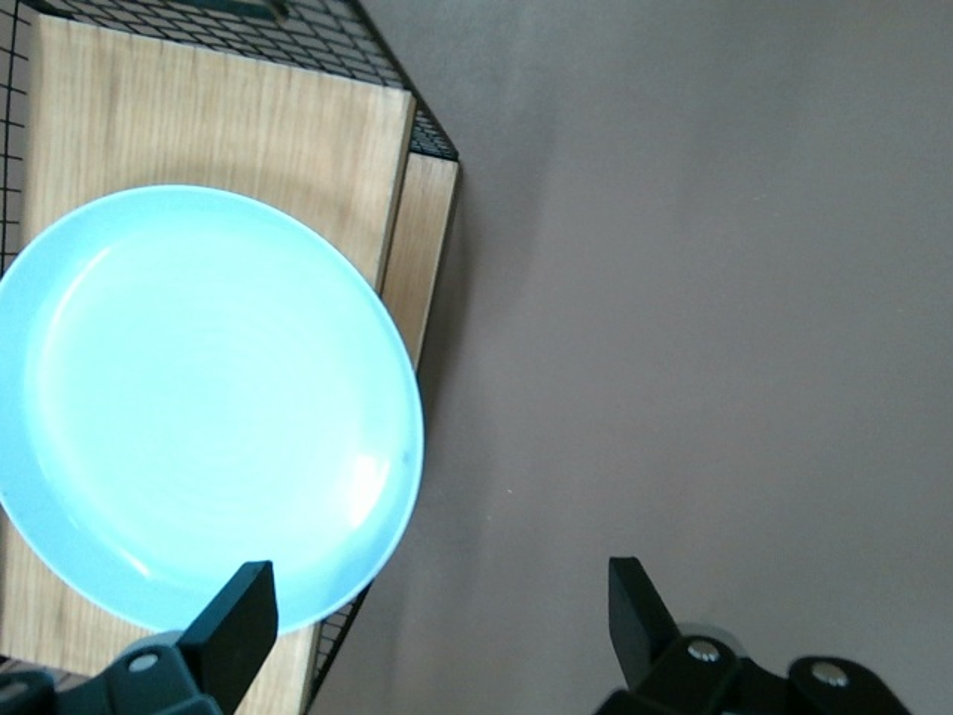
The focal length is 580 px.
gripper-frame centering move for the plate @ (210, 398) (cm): left by 10; up by 4
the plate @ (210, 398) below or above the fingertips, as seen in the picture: above
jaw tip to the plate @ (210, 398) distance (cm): 13
